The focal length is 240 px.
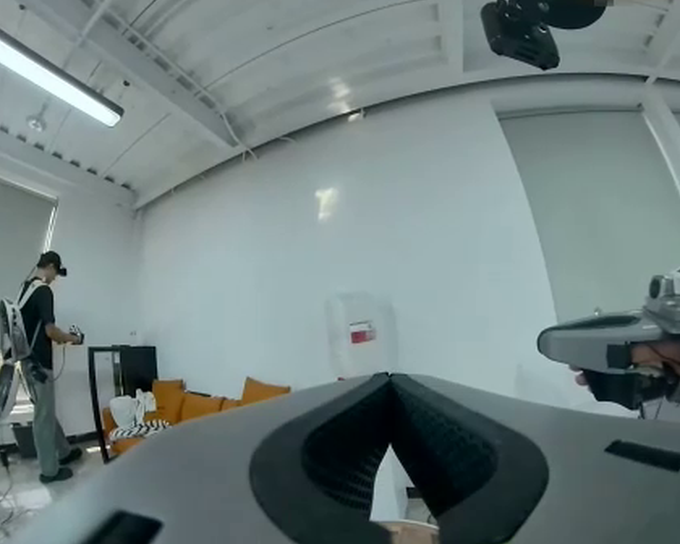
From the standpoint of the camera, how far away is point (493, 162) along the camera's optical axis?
4.240 ft

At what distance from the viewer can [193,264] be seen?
7.291ft

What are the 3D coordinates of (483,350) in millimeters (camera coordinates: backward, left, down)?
(-1187, -783, 455)

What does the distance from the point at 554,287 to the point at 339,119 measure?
204.7 centimetres

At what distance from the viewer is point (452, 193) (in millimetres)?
1377

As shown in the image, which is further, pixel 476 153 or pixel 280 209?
pixel 280 209

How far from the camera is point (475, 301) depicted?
48.92 inches

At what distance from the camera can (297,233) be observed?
70.22 inches

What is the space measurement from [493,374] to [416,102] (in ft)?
6.482

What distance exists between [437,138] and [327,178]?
33.59 inches

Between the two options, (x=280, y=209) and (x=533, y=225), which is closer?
(x=533, y=225)

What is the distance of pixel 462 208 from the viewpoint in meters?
1.341

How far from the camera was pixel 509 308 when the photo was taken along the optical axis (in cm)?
115.9

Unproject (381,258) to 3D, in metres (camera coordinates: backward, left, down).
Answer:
(-1.504, -0.255, -0.086)

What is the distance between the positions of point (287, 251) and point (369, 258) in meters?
0.632

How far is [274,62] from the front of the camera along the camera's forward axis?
1388 millimetres

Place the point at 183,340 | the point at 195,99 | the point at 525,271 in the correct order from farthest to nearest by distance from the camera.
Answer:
the point at 183,340
the point at 195,99
the point at 525,271

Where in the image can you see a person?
[42,360]
